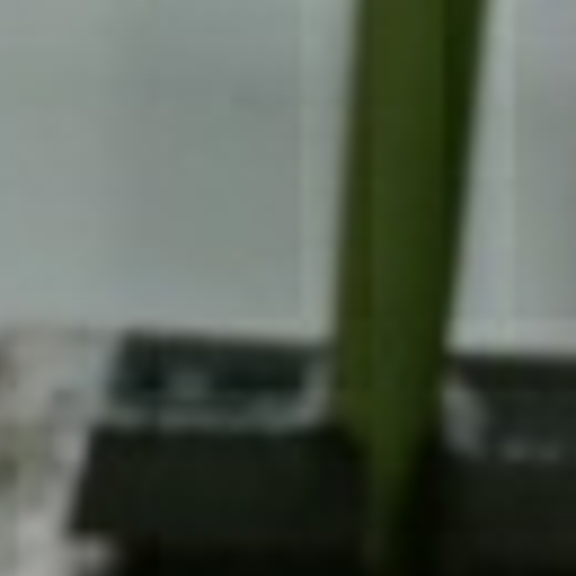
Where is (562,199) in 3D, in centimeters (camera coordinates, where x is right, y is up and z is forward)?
(5.4, 1.7, 26.1)

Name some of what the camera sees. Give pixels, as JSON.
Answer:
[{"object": "stem", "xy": [412, 128]}]

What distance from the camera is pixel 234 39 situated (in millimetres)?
250

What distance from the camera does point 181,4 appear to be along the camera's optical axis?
24.8 cm

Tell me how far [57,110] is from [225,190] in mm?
35

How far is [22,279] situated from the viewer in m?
0.266

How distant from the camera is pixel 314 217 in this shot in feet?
0.858

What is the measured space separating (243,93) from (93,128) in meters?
0.030

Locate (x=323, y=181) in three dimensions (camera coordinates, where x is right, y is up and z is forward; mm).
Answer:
(7, 21, 259)

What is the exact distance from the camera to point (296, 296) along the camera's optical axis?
0.876 ft

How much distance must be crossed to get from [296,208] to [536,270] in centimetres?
4.9

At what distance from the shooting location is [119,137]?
256 millimetres

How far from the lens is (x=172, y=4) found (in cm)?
24.8

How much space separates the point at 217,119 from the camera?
255mm

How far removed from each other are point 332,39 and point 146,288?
6.1cm
